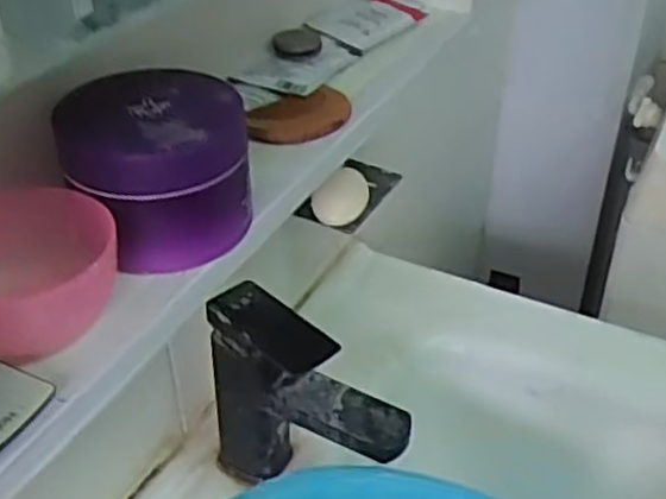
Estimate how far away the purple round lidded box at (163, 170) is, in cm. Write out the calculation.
Edges: (151, 68), (151, 273)
Physical size ≈ 10.3 cm
Size in the image = 273 - 68 = 205 px
Focal length ≈ 830 px
Distance = focal length · physical size / size in the image = 830 · 10.3 / 205 = 41.7 cm
